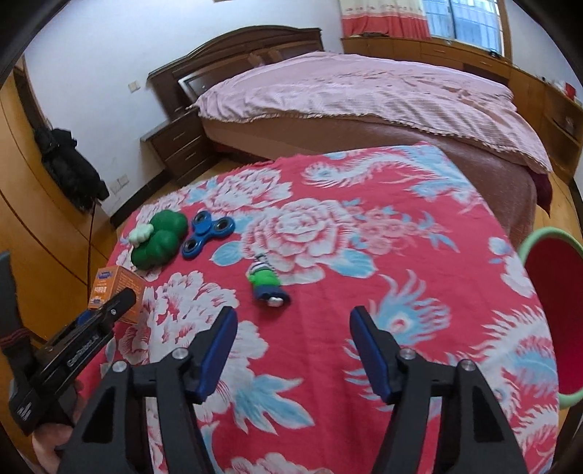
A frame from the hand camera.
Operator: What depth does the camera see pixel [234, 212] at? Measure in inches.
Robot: 10.6
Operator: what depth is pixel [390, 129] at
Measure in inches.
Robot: 22.1
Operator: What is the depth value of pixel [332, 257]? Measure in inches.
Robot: 7.7
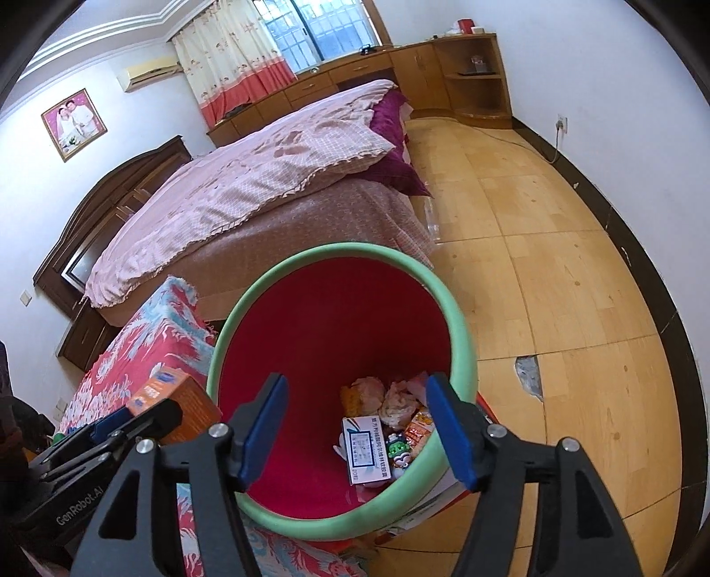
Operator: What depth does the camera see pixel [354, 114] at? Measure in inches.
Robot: 28.3
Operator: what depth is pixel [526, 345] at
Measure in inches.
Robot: 25.0
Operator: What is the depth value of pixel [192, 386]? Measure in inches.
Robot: 5.9
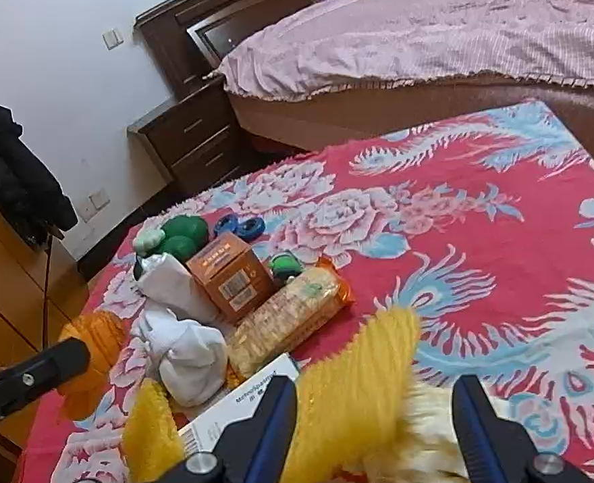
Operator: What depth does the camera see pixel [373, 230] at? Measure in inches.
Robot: 12.7
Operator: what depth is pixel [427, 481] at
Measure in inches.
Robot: 5.1
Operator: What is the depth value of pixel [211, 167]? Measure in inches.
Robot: 73.4
